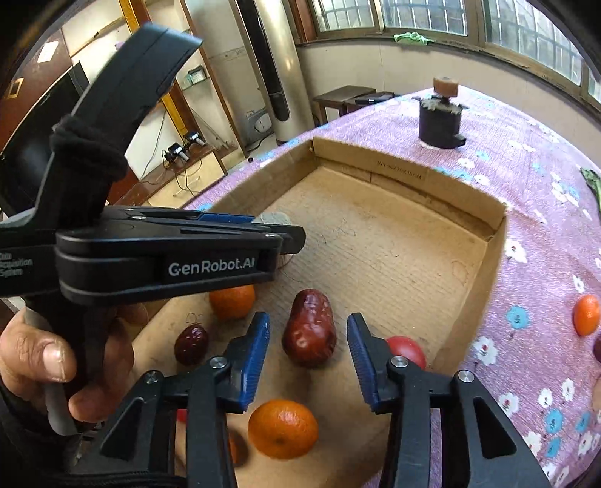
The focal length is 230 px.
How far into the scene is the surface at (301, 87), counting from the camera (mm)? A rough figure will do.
1536 millimeters
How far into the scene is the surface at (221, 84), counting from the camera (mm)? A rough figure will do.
1508 millimeters
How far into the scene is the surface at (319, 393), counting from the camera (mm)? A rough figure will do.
115 millimeters
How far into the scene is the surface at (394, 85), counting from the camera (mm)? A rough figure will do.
1118 millimeters
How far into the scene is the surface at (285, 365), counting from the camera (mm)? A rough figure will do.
130 millimeters
